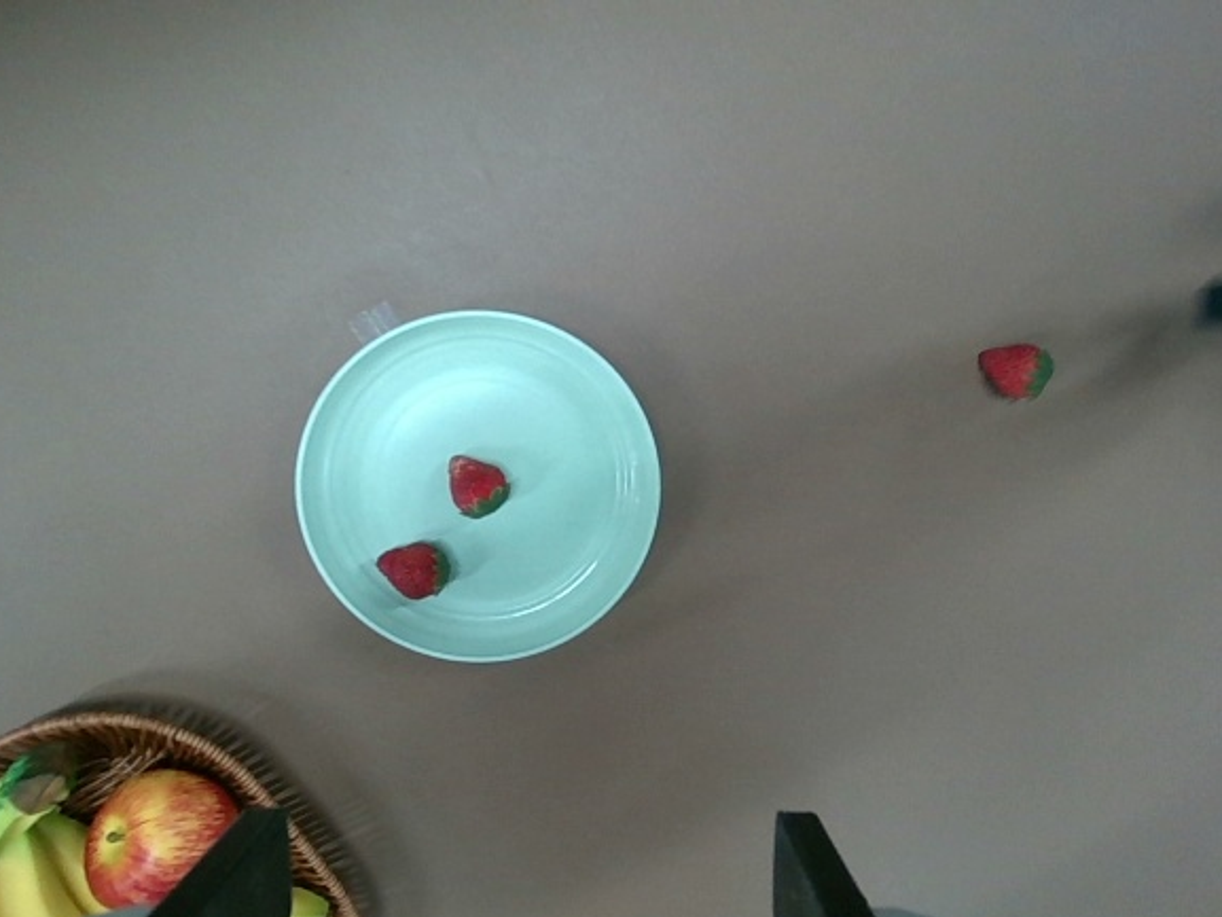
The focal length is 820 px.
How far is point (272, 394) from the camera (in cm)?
45.0
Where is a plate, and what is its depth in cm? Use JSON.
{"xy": [551, 403], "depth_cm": 46.0}
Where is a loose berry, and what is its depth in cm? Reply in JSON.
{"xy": [1013, 371], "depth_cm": 47.0}
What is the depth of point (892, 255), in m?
0.466
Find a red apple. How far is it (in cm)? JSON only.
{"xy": [155, 833], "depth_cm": 43.4}
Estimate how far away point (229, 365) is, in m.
0.443
